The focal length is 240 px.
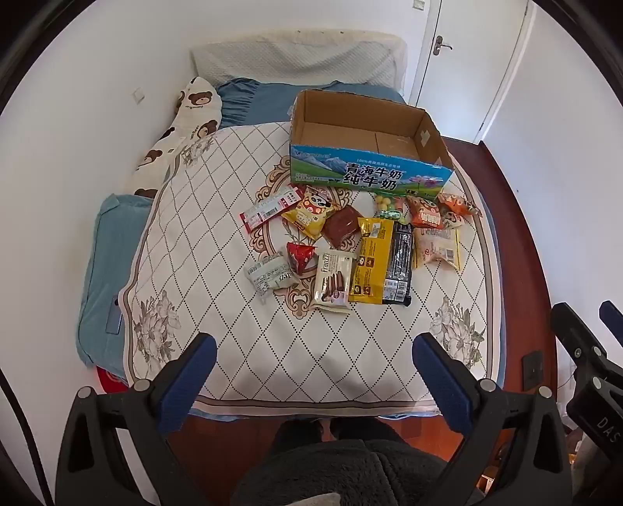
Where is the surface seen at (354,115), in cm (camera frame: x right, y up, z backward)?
(10.5, 37.9, -51.7)

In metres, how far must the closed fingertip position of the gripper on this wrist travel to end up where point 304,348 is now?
0.300

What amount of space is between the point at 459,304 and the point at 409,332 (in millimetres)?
127

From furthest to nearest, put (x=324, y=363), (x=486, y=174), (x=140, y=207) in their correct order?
(x=486, y=174) → (x=140, y=207) → (x=324, y=363)

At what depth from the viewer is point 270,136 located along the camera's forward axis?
563 millimetres

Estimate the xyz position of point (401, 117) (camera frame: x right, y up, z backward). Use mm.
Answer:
(229, 377, -501)

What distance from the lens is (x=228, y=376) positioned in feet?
1.292

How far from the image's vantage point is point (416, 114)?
19.02 inches

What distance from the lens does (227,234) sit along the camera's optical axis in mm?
479

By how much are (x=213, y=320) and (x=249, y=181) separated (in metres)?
0.316

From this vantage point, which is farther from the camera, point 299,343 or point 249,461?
point 249,461

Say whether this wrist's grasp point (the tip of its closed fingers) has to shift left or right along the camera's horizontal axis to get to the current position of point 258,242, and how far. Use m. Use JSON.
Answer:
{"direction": "left", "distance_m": 0.108}

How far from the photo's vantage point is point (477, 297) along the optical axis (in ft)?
1.378

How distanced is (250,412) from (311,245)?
34.9 centimetres

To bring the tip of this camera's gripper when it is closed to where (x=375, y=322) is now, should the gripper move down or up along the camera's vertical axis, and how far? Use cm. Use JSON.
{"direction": "down", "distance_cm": 7.2}

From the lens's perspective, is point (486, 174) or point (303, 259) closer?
point (303, 259)

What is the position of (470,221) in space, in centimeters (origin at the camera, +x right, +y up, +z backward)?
(36.8, 10.0, -46.5)

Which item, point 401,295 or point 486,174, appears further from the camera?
point 486,174

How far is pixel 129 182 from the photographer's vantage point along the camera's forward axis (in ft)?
2.843

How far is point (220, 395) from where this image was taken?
0.388m

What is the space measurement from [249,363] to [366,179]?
1.358 feet

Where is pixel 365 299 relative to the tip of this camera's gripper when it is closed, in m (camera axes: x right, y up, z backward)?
(0.097, -0.030, -0.294)

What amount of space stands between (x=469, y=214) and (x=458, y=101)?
1.797 m

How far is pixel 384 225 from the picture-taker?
43.7 centimetres

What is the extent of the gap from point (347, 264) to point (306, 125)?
390 millimetres

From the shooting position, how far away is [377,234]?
436 millimetres

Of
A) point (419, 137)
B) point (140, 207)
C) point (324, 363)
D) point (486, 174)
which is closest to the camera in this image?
point (324, 363)
